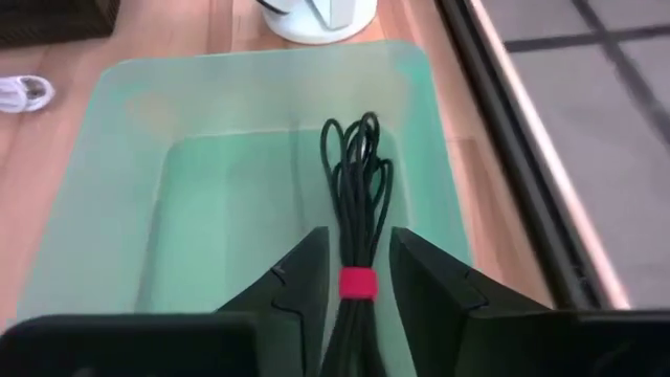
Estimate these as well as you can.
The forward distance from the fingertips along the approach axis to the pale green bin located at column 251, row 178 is 12.1 centimeters.
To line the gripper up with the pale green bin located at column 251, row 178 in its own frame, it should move 6.6 centimeters left and 2.1 centimeters down.
